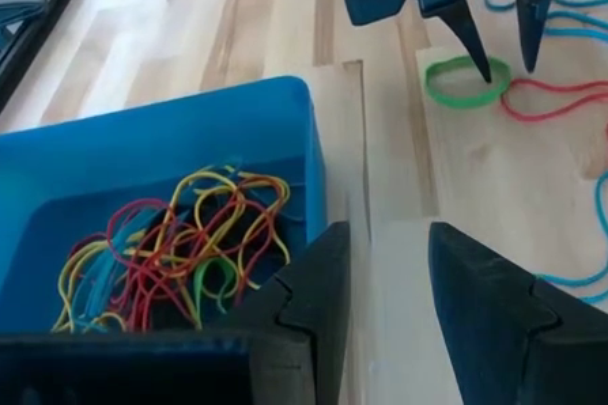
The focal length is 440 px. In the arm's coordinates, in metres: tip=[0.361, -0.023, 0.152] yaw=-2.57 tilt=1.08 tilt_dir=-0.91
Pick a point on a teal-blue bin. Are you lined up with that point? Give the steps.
Teal-blue bin: at (27, 189)
Going straight down, the gripper lands at: (423, 393)
Offset right in the picture ≈ -0.279 m
Offset up in the picture ≈ 0.145 m
Picture right, in the arm's axes = (cos(yaw), sin(yaw)) = (cos(-2.57), sin(-2.57)) = (-0.841, -0.541)
Picture up, in the arm's axes = (-sin(yaw), cos(yaw)) = (0.541, -0.841)
Move = offset right · picture right + offset up · picture up = -0.279 · (-0.841, -0.541) + 0.145 · (0.541, -0.841) = (0.313, 0.029) m
Target = tip + move = (0.361, -0.023) + (0.313, 0.029) = (0.674, 0.006) m
Length of the move = √(0.313² + 0.029²) = 0.314 m
Lined up (within 0.02 m)? 0.314 ≥ 0.02, so no
